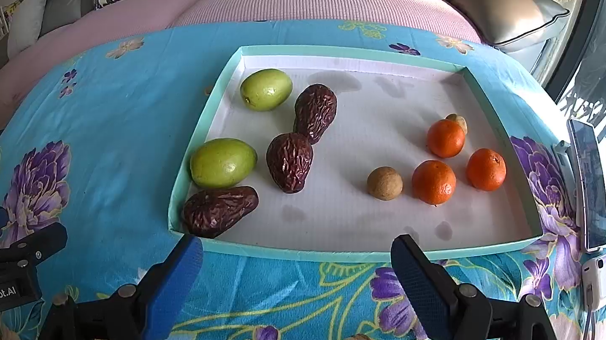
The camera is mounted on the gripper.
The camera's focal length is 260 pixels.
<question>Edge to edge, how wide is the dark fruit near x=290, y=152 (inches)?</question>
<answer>~1.3 in.</answer>
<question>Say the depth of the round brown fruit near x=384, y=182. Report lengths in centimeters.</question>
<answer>~18.1 cm.</answer>
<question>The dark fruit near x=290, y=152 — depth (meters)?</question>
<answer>~0.185 m.</answer>
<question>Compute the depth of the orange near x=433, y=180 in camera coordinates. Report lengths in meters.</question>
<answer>~0.170 m.</answer>
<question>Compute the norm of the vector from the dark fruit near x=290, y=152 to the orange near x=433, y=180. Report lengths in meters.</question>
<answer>~0.108 m.</answer>
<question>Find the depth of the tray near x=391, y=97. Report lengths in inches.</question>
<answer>~10.5 in.</answer>
